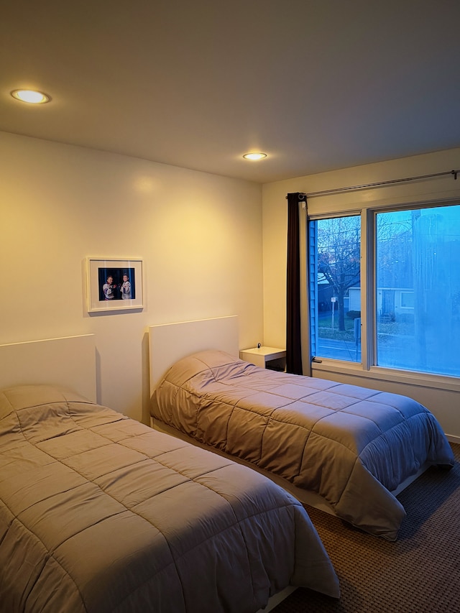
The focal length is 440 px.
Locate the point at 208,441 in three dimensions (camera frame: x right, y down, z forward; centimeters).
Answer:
(-16, 101, 331)

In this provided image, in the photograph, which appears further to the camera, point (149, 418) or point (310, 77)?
point (149, 418)

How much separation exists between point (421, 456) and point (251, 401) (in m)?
1.22

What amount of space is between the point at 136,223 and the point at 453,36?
103 inches

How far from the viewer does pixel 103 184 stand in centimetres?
354

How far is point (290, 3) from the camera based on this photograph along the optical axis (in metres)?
1.63

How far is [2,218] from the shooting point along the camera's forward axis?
3023 millimetres

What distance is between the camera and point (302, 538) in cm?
203

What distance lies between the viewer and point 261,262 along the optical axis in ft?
16.5

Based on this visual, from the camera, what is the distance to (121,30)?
1.78 m

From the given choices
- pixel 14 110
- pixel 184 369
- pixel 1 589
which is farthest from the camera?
pixel 184 369

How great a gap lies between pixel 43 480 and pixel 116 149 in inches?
98.9

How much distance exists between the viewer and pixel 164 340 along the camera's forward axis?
390cm

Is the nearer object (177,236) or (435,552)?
(435,552)

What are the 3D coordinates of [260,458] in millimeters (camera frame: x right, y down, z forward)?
(203, 1014, 2943)

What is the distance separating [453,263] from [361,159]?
1.21m

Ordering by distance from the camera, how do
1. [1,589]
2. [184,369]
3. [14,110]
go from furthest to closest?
[184,369] → [14,110] → [1,589]

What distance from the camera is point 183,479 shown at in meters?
2.04

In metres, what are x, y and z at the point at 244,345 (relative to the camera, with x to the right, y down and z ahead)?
(0.16, 0.43, 4.87)

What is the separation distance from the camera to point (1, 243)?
3029 millimetres

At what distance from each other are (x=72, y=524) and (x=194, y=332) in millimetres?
2544

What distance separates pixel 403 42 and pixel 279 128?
119cm

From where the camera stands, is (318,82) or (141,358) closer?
(318,82)
